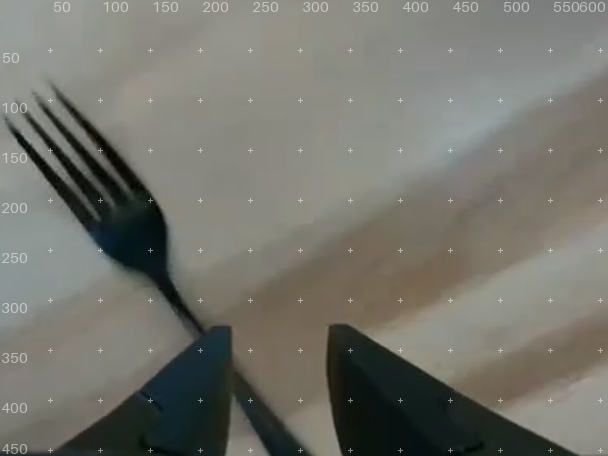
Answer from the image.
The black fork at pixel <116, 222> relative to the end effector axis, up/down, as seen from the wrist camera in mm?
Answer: 9 up
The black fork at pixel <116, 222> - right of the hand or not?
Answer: No.
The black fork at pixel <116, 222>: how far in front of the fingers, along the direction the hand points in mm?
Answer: 65
